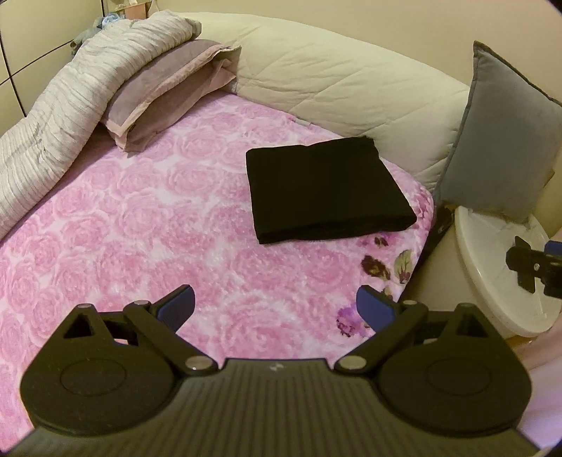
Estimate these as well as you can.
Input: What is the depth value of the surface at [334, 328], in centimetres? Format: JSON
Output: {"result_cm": 40.1}
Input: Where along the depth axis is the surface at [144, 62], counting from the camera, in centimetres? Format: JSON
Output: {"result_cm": 54.8}
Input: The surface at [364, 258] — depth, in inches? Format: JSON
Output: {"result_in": 18.9}
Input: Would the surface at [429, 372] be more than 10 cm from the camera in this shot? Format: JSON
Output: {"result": false}
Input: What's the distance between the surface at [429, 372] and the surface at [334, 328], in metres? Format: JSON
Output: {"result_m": 0.372}
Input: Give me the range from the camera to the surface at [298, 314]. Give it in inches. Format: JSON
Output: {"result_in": 16.3}
